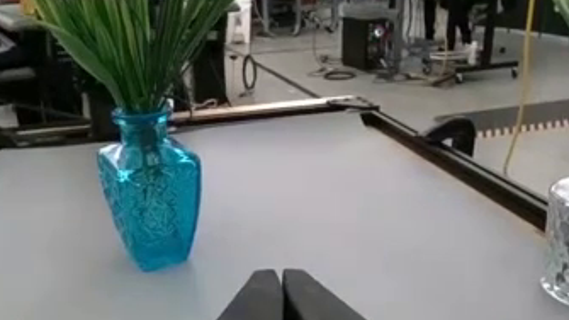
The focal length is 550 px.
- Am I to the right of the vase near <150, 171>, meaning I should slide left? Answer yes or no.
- yes
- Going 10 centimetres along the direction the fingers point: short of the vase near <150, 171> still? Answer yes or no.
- yes
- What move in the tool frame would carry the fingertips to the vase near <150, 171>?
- 7.1 centimetres left, 6.9 centimetres down and 30.8 centimetres forward
